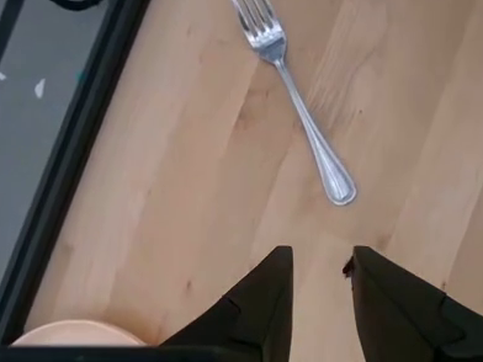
Q: Teleop check — nudging the hand 29 centimeters forward, would it still be short of the loose fork at pixel (293, 88)?
A: No.
Q: What vertical correction in the tool frame aligns the tool tip with the loose fork at pixel (293, 88)? I need it in centimeters.
A: Up 2.9 centimeters.
Q: By how much, and which way, is the loose fork at pixel (293, 88) off to the side of the gripper? I need it in centimeters.
A: Left 0.8 centimeters.
